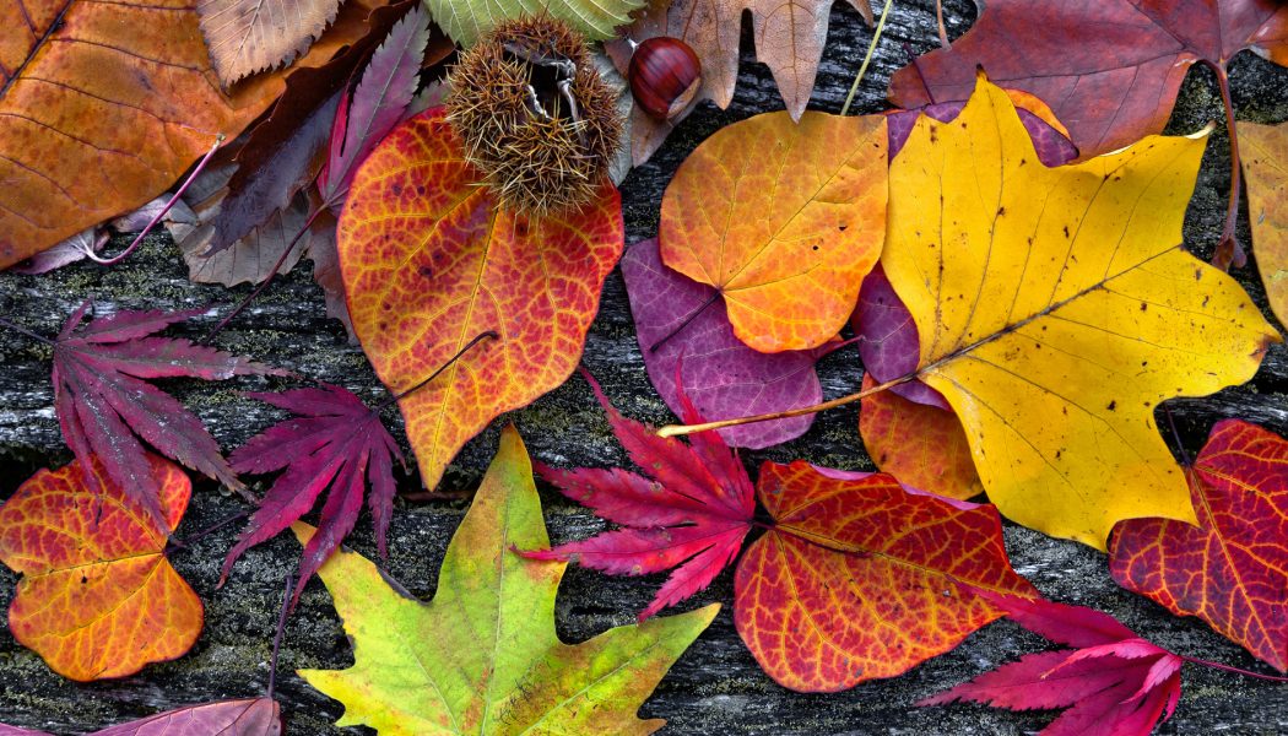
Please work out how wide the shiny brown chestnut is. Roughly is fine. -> 1 inch
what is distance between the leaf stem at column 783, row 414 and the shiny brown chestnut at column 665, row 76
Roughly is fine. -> 5 inches
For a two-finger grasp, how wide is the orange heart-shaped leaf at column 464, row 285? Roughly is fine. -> 4 inches
